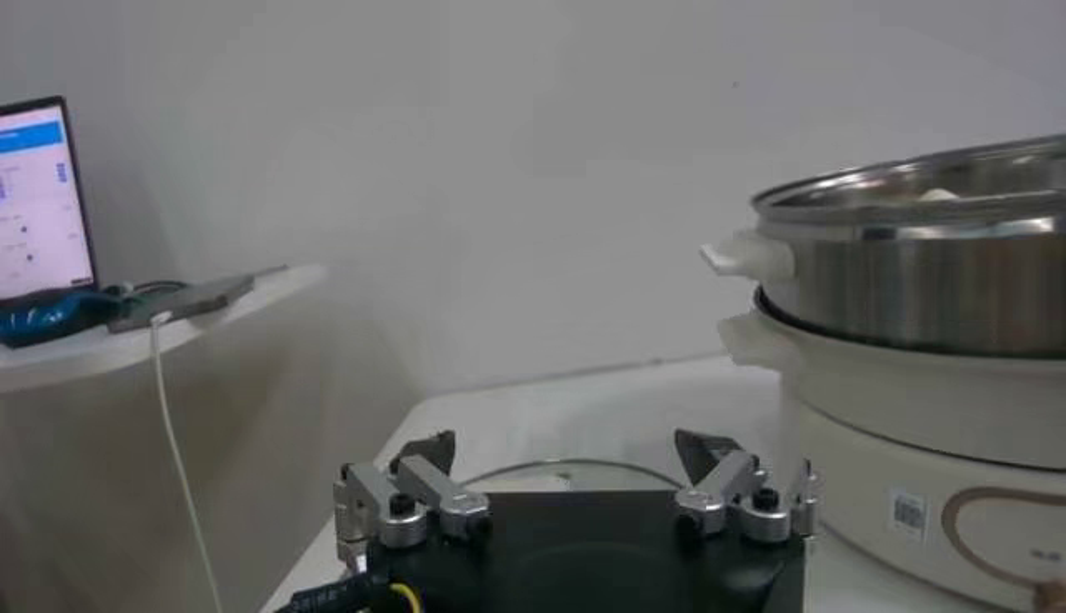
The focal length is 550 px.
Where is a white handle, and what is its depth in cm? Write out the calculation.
Location: (753, 255)
Edge pixels: (703, 255), (793, 255)
Size in the image = 793 − 703 = 90 px
Physical size ≈ 5.8 cm
Depth = focal length × physical size ÷ size in the image = 550 × 5.8 ÷ 90 = 35.4 cm
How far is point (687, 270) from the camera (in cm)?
69.5
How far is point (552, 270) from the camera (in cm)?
71.6
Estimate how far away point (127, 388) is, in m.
0.84
